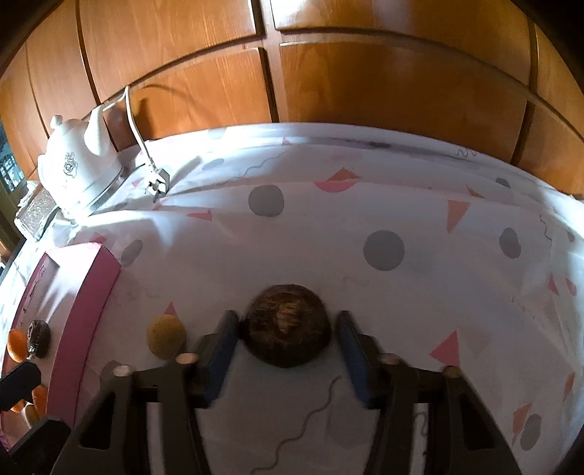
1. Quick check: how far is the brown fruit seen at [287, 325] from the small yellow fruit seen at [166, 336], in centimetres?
roughly 7.0 centimetres
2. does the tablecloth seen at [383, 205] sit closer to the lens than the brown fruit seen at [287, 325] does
nope
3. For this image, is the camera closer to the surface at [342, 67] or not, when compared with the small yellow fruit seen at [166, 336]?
nope
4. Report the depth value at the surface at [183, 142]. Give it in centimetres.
roughly 28.7 centimetres
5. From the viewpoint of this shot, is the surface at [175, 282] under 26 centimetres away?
yep
